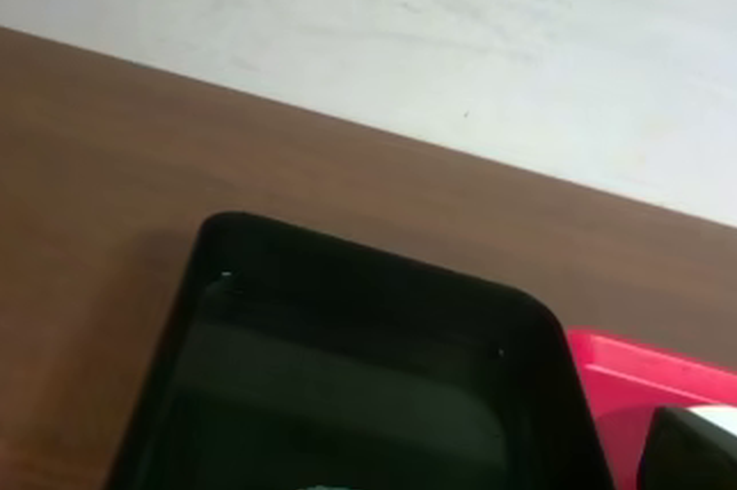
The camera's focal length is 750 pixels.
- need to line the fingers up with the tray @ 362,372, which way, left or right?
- right
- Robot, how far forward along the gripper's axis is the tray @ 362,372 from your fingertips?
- 218 mm
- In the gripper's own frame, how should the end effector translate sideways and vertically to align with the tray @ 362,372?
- right by 41 mm and down by 169 mm
